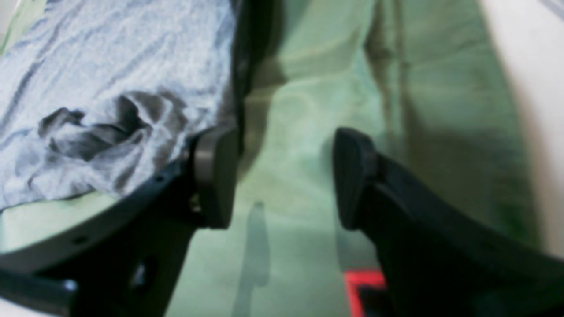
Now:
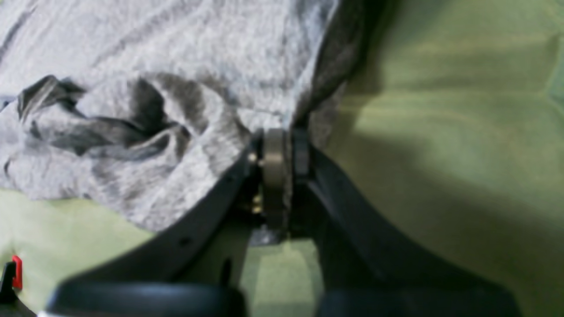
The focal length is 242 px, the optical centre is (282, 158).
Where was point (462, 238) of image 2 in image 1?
[318, 168]
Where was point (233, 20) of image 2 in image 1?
[181, 54]
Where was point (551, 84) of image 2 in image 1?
[353, 65]
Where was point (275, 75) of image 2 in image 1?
[204, 85]
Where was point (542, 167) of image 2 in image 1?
[354, 115]
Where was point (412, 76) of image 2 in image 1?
[282, 73]
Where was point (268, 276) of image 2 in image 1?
hidden
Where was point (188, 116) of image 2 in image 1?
[152, 117]
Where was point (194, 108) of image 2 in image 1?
[156, 113]
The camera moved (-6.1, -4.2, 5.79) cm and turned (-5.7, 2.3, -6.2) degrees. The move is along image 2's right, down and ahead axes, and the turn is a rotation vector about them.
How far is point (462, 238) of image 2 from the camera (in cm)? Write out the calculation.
In image 1: (318, 168)
Lens distortion: small
With the camera's turn undone = (318, 168) rotated by (5.7, -2.3, 6.2) degrees = (308, 147)
Shift in x = 308 - 462 = -154 px
Pixels from centre = 308 - 282 = 26 px
Depth = (focal length · move right - pixels from centre · move ahead) / shift = (242 · (-6.1) - 26 · 5.79) / (-154) = (-1476.2 - 150.54) / (-154) = -1626.74 / (-154) = 10.6 cm
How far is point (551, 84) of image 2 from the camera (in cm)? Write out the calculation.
In image 1: (353, 65)
Lens distortion: too large to triangulate
Depth ≈ 9.6 cm
